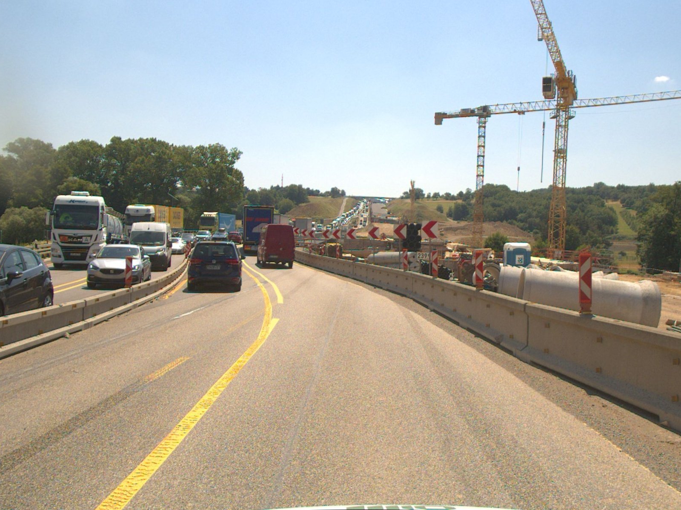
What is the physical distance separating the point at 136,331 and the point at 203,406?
6.24 meters

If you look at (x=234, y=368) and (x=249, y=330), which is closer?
(x=234, y=368)

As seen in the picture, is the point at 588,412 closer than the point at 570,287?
Yes

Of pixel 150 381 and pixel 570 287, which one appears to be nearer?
pixel 150 381

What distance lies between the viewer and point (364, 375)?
8552mm

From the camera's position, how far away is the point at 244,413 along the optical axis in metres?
6.55

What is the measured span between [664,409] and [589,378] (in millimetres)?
1497

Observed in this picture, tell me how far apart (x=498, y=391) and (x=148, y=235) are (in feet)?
109

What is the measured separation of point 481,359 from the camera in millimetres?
9872

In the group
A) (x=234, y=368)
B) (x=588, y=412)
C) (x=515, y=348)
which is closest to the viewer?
(x=588, y=412)

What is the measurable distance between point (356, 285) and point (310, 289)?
3.24 metres

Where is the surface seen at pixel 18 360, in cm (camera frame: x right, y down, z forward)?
(-428, 134, 930)

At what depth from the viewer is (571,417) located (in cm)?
648

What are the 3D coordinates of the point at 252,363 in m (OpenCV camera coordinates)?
(-1.20, 1.40, 9.39)

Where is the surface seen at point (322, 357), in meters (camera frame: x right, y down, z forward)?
(-0.26, 1.39, 9.76)

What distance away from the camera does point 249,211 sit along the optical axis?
59902 millimetres

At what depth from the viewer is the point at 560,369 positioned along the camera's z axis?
8614mm

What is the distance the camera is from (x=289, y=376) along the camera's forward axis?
27.9 ft

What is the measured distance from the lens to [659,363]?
21.3ft

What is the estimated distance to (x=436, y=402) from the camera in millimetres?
7061

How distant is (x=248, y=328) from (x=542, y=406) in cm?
732

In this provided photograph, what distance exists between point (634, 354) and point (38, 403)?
6.01m

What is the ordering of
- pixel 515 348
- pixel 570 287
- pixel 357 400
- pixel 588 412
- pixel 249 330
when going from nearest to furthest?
pixel 588 412 < pixel 357 400 < pixel 515 348 < pixel 249 330 < pixel 570 287
